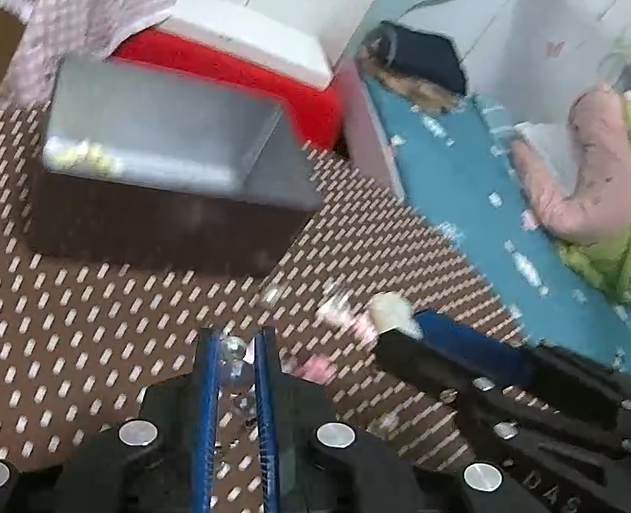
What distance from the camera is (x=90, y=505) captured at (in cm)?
5.5

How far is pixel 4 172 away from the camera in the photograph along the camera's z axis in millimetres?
235

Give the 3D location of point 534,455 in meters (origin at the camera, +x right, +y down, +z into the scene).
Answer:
(0.065, 0.057, 0.120)

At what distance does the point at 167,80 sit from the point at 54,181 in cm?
10.8

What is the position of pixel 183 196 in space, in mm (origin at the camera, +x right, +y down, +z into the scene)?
(-60, -27, 212)

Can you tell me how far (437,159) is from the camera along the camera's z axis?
1.26m

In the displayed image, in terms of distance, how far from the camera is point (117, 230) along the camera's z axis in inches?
8.56

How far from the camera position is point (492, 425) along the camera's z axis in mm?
137

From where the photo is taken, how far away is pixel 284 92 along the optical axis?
1310 millimetres

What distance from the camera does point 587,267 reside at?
52.49 inches

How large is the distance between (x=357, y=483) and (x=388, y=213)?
0.35 meters

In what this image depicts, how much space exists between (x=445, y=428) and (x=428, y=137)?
1147mm

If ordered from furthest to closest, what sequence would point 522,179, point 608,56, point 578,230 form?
point 608,56, point 522,179, point 578,230

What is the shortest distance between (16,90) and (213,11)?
829 mm

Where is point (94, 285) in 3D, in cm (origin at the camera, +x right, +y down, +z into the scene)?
(-11.2, 1.6, 22.7)

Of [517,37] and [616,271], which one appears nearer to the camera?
[616,271]

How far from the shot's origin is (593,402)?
6.77 inches

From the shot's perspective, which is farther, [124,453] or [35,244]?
[35,244]

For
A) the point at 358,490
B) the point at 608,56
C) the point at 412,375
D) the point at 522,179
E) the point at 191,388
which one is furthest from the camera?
the point at 608,56

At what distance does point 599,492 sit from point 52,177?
22.9 cm

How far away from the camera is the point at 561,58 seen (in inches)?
64.73

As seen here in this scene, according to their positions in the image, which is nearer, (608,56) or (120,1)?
(120,1)

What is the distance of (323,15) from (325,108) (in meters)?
0.40
